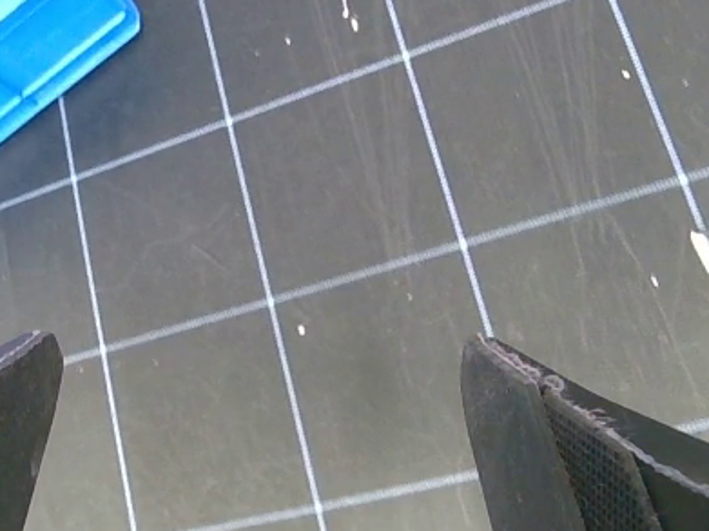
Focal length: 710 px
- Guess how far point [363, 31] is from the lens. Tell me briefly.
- Roughly 39.7 centimetres from the viewpoint.
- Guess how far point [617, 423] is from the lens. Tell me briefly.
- Roughly 10.0 centimetres from the viewpoint.
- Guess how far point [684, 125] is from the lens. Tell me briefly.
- Roughly 35.5 centimetres from the viewpoint.
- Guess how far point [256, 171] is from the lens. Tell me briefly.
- Roughly 39.5 centimetres from the viewpoint.
